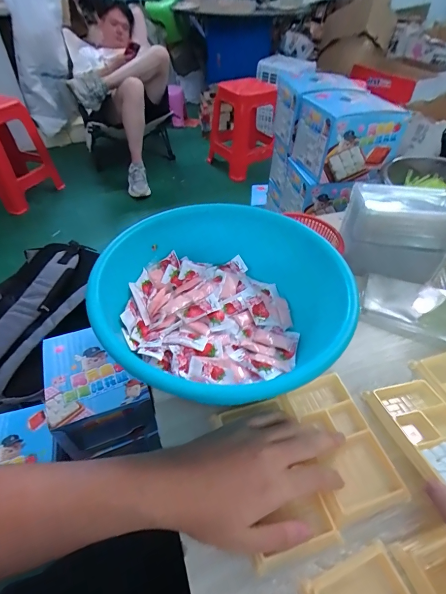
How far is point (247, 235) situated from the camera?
1.537 feet

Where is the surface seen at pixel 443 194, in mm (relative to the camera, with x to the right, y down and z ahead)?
(332, -154, 496)

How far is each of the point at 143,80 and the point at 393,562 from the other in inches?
68.01

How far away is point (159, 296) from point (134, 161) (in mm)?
1348

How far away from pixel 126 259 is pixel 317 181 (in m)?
0.457

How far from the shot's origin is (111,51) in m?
1.589

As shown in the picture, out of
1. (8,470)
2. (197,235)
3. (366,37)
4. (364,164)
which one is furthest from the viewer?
(366,37)

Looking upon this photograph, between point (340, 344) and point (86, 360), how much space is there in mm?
406

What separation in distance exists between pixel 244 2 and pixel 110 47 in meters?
0.703

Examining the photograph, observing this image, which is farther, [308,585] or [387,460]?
[387,460]

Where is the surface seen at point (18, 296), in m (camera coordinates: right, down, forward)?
(-0.522, -0.001, 0.840)

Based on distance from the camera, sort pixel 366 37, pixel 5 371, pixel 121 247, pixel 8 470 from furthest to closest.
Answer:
pixel 366 37 → pixel 5 371 → pixel 121 247 → pixel 8 470

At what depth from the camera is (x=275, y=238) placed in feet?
1.480

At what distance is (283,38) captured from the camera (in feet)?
7.401

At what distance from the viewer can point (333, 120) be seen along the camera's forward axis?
0.607 metres

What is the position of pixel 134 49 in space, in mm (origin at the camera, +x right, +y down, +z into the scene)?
(-382, -1065, 1416)

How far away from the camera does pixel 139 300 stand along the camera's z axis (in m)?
0.418

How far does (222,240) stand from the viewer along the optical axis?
0.471 meters

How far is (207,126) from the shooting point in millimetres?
2006

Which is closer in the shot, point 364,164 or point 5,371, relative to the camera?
point 364,164

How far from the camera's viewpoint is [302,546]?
10.66 inches

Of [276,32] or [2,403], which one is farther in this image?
[276,32]

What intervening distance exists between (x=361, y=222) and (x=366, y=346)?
17.1 cm
